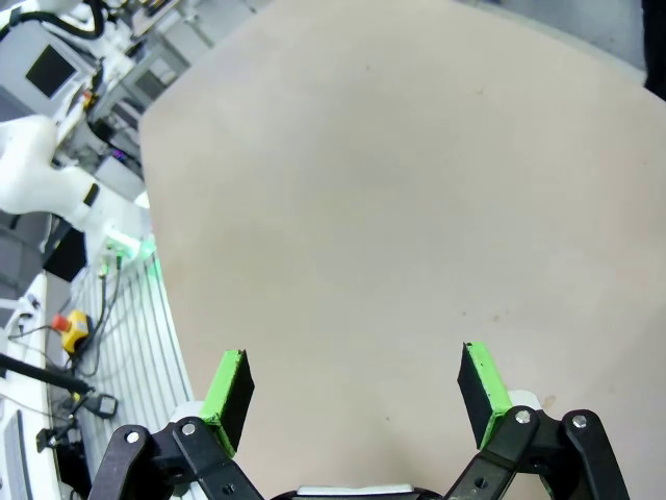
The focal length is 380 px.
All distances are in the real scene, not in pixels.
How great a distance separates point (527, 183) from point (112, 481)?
13.95 inches

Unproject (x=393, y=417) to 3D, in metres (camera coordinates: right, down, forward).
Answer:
(0.048, 0.126, 0.281)

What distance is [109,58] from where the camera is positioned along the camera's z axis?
164.4cm

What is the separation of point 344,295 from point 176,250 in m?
0.286

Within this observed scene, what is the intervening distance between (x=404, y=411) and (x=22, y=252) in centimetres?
450.5

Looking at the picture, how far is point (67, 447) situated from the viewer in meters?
0.631

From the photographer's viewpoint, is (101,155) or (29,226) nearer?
(101,155)

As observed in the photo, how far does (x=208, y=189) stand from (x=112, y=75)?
184.6 cm

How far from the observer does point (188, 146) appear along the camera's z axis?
62.8cm

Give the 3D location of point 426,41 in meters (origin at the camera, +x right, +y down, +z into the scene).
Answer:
(0.130, -0.303, 0.459)

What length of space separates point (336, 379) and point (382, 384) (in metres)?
0.043

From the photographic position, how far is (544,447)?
8.1 cm

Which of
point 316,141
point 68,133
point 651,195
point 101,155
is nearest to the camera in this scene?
point 651,195

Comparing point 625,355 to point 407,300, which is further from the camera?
point 407,300

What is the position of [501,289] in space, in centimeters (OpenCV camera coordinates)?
(13.5, 2.5, 28.4)

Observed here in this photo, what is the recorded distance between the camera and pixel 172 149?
0.655 m

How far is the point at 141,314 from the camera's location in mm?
725

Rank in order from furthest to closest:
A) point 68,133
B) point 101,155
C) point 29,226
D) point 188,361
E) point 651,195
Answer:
point 29,226
point 101,155
point 68,133
point 188,361
point 651,195

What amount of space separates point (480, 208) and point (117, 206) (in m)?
0.755

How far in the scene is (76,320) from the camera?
764 millimetres

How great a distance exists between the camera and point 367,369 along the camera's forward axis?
30.9 centimetres

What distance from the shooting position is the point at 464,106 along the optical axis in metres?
0.379

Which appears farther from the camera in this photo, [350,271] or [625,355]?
[350,271]
